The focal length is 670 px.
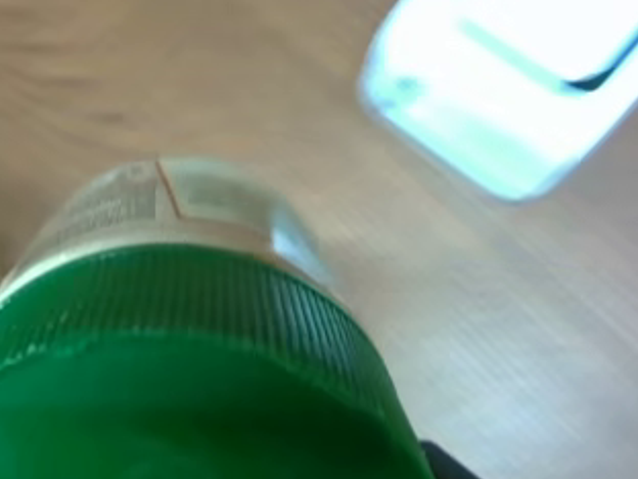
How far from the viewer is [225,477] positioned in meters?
0.070

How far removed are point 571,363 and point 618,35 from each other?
0.441 ft

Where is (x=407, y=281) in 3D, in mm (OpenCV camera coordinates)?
(39, 19, 318)

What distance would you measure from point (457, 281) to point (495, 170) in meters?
0.053

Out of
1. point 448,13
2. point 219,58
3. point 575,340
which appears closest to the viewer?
point 448,13

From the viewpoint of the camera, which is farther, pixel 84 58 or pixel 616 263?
pixel 84 58

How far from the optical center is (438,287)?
31.7 centimetres

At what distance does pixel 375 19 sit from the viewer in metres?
0.345

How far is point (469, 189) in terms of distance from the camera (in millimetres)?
327

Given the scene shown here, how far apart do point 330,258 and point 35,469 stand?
0.844 ft

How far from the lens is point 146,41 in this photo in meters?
0.345

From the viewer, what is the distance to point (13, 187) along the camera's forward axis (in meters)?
0.329

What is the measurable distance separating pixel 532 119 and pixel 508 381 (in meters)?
0.113

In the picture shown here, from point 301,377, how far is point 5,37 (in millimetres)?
352

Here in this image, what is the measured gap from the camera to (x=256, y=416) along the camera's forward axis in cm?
6.9

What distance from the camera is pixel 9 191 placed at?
0.329 meters

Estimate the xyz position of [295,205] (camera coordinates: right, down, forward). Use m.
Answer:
(-0.012, -0.016, 0.325)

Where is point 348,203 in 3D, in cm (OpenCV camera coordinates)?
(1.3, -1.7, 32.6)

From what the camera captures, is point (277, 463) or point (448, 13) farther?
point (448, 13)

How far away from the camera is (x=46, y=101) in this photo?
1.113 ft

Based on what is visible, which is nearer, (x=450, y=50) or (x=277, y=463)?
(x=277, y=463)

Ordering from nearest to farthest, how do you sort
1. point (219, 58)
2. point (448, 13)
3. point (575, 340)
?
point (448, 13) < point (575, 340) < point (219, 58)
